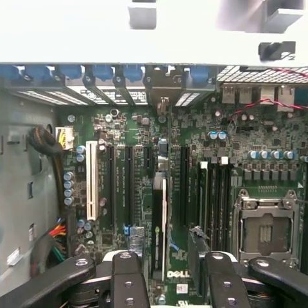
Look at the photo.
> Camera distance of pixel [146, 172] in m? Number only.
0.284
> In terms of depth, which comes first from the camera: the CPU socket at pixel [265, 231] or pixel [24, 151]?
pixel [24, 151]
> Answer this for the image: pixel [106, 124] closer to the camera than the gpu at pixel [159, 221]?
Nope
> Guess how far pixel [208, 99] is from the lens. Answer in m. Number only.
0.275
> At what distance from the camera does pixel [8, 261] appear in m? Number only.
0.190
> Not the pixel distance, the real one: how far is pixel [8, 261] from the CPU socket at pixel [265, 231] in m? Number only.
0.258
